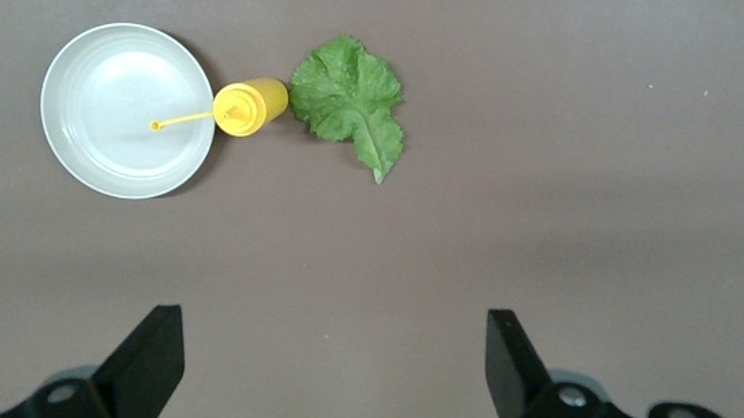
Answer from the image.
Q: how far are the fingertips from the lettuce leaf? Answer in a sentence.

The separation between the fingertips and the lettuce leaf measures 17.2in.

